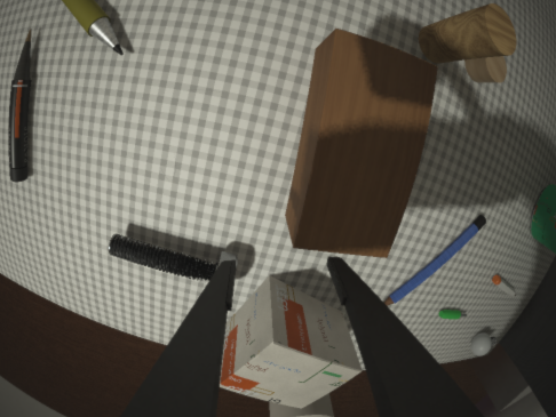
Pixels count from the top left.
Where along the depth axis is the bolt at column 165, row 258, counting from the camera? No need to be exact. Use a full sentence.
From the lens, the bolt at column 165, row 258 is about 146 millimeters away.
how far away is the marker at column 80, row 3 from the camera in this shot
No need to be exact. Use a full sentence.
The camera is separated from the marker at column 80, row 3 by 84 millimeters.
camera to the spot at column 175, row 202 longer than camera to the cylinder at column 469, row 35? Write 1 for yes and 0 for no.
1
